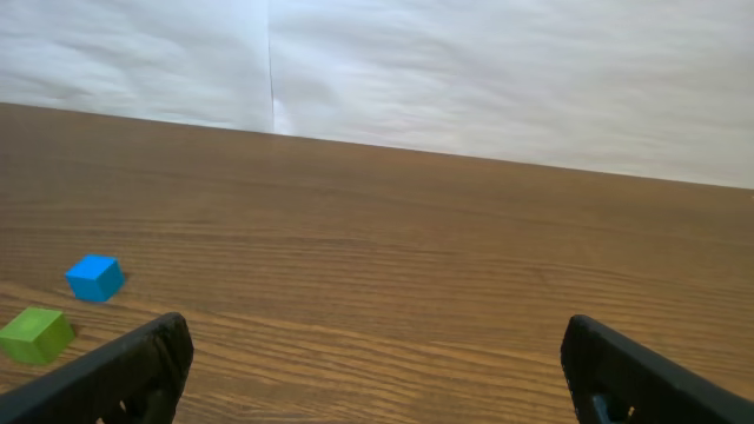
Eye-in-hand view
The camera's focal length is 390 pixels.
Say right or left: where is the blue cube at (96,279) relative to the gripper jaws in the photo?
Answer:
left
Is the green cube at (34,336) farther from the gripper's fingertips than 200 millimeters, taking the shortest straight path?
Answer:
Yes
